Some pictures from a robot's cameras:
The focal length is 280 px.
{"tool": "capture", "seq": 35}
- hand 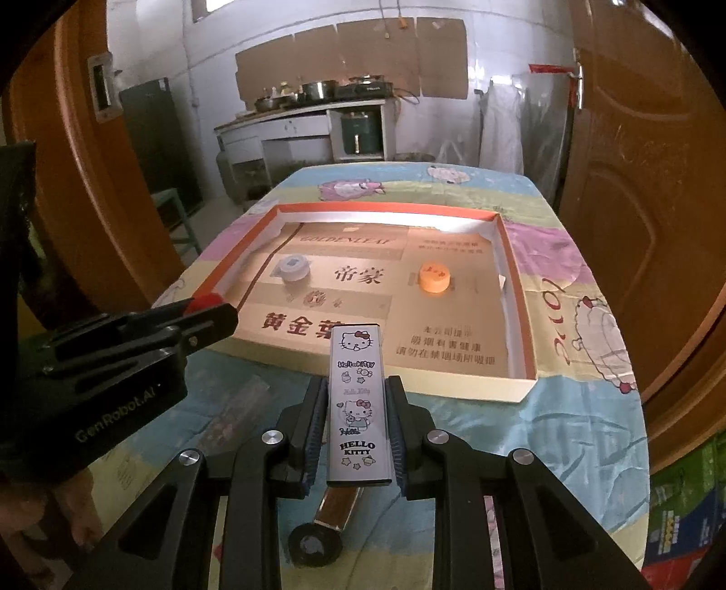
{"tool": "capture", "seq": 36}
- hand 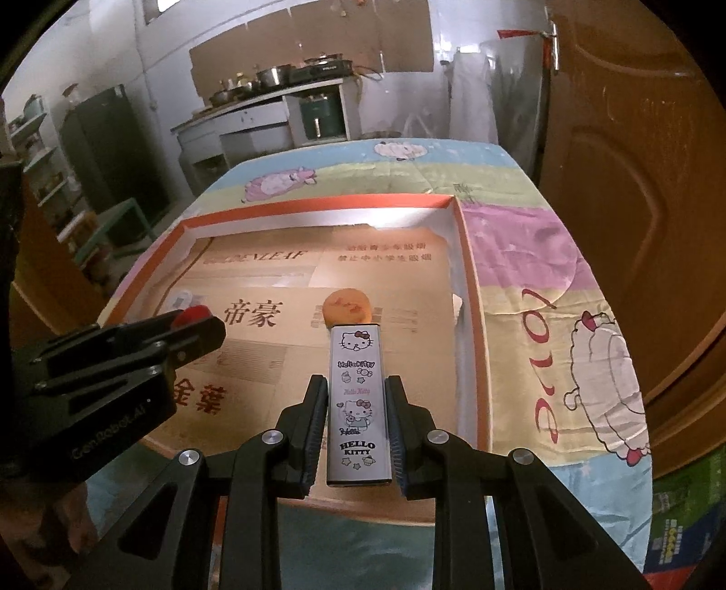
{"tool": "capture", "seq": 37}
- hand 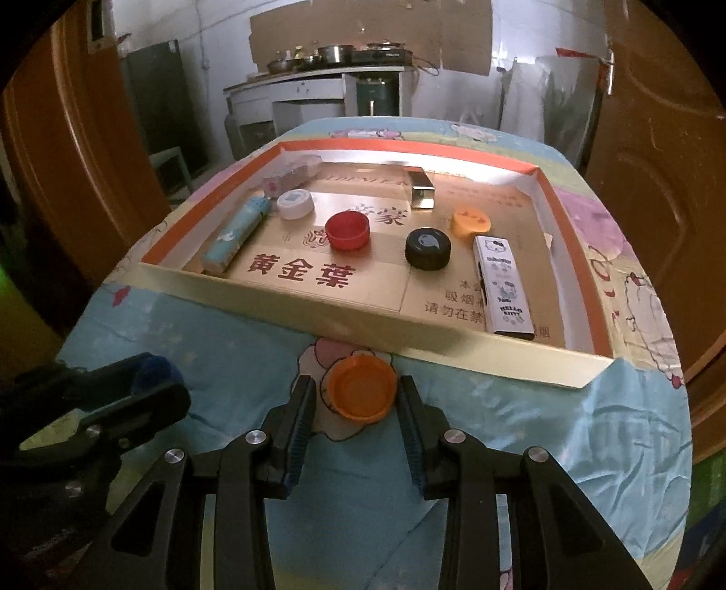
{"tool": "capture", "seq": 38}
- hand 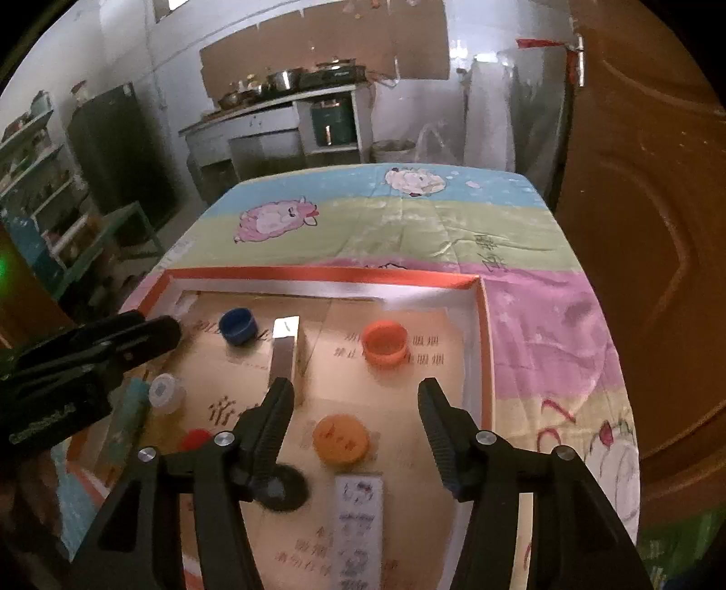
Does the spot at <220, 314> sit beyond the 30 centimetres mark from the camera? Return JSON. {"result": false}
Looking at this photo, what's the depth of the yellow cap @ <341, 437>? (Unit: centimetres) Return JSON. {"result_cm": 13.6}
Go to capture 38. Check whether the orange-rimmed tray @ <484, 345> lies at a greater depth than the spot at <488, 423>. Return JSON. {"result": true}
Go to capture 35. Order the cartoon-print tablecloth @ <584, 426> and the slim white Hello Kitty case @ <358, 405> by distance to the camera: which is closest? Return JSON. {"result": "slim white Hello Kitty case"}
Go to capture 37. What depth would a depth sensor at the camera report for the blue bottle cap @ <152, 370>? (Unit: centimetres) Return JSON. {"result_cm": 10.9}
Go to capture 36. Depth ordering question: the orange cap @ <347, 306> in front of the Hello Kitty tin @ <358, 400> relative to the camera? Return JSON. {"result": false}
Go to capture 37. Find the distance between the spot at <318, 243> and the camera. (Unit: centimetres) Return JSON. {"result_cm": 19.5}
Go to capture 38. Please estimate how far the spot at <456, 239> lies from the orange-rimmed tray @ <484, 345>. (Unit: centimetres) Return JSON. {"result_cm": 14.8}
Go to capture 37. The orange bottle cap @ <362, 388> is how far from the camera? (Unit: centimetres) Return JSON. {"result_cm": 12.1}
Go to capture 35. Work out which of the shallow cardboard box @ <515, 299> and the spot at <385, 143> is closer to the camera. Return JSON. {"result": "shallow cardboard box @ <515, 299>"}
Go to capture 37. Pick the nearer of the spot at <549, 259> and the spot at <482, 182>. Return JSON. {"result": "spot at <549, 259>"}
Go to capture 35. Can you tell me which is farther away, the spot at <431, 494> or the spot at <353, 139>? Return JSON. {"result": "spot at <353, 139>"}
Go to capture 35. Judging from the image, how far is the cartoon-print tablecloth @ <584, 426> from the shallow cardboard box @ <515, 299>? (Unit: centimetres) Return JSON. {"result_cm": 12.4}
